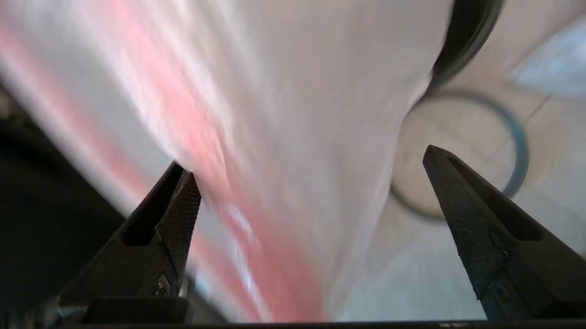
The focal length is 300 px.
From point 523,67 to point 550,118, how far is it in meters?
0.110

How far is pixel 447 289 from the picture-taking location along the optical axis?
0.611 meters

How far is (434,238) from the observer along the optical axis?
0.603 m

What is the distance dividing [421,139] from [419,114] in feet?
0.166

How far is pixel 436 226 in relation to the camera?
59.7 cm

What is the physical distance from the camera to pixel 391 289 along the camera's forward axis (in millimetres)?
655

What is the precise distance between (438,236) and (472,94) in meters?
0.286

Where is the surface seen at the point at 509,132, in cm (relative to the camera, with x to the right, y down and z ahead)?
(38.8, -6.0, 52.2)

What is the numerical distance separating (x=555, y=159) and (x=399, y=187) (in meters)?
0.265

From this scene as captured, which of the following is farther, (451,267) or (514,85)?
(451,267)

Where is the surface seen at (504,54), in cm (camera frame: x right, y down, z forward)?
(36.7, -19.3, 50.4)

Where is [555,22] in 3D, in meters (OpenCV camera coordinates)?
(0.425, -0.234, 0.472)

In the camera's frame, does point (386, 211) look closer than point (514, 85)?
No

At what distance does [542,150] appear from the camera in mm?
509

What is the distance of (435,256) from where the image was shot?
60.8cm

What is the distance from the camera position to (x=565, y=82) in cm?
44.4

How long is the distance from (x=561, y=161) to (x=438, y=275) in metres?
0.310

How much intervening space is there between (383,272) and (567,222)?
347mm

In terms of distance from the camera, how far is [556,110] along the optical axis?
0.493m

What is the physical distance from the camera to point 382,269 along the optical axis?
65.5cm
